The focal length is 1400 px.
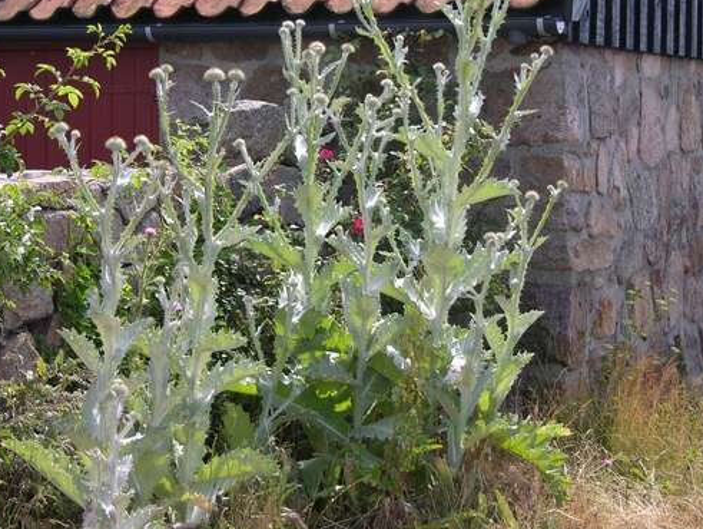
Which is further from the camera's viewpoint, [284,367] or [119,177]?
[284,367]

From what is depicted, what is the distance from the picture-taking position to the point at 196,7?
6847mm

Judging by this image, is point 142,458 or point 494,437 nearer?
point 142,458

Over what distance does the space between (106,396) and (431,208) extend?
4.83 feet

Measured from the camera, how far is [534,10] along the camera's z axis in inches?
247

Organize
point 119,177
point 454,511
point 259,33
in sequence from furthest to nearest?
point 259,33 → point 454,511 → point 119,177

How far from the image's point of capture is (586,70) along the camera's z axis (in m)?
6.83

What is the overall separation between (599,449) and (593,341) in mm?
1085

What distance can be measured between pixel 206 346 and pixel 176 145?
155 centimetres

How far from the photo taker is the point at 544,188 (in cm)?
653

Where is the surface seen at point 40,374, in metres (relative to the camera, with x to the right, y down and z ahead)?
(-0.99, 0.35, 4.47)

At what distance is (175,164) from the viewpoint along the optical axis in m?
4.18

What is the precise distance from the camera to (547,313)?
6.49 m

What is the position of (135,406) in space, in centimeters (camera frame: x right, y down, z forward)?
(-61, 40, 394)

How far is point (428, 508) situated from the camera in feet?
15.1

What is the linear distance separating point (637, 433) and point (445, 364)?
1478 millimetres

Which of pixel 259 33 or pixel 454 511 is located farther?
pixel 259 33

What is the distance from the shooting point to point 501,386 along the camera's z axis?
15.4 ft

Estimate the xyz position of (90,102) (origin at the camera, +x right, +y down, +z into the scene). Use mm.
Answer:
(-1398, -868, 7495)

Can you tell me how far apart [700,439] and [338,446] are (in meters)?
2.00

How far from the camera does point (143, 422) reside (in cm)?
397

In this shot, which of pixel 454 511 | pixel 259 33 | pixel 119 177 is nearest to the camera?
pixel 119 177

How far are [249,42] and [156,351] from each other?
3.44 m
